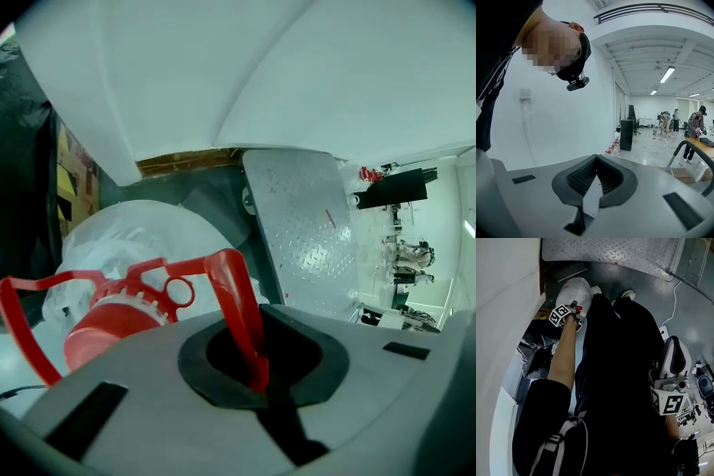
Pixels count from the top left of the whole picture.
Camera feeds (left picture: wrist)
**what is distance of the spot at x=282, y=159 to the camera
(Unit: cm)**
I'd estimate 49.1 cm.

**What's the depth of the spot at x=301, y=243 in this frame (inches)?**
20.5 in.

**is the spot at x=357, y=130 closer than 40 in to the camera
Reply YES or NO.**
YES

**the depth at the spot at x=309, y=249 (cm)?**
The depth is 53.7 cm.

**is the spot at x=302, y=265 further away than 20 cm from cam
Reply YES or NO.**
YES

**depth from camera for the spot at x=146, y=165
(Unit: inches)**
15.5 in.

